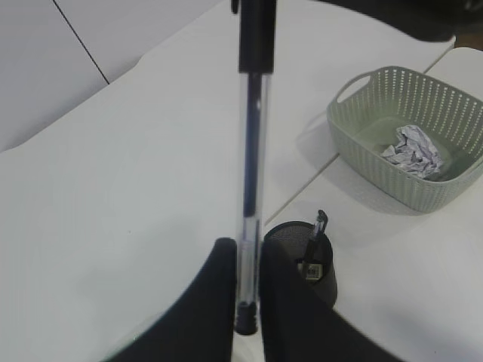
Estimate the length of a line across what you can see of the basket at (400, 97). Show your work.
Actual size ≈ 17.4 cm
Edge pixels: (376, 185), (441, 81)
Apparent size = √((441 - 376)² + (185 - 81)²) = 123 px
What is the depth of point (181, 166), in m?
0.67
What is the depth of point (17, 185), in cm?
74.7
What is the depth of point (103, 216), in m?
0.64
